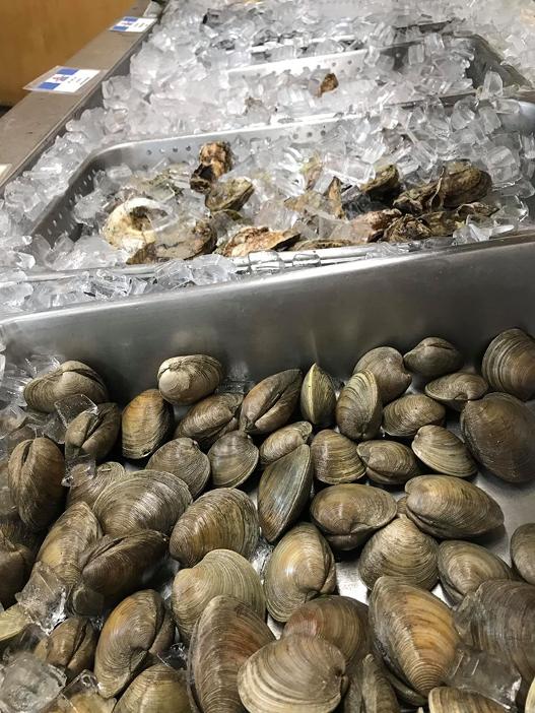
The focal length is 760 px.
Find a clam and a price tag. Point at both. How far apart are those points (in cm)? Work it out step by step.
Clam: pixel (412, 637), depth ≈ 44.6 cm
Price tag: pixel (63, 80), depth ≈ 99.0 cm
Difference in the image plane ≈ 63.4 cm
Depth difference = 99.0 − 44.6 = 54.4 cm
Total distance = √(difference in the image plane² + depth difference²) = √(63.4² + 54.4²) = 83.5 cm
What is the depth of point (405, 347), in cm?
61.4
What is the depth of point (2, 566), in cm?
50.5
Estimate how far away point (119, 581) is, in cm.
48.6
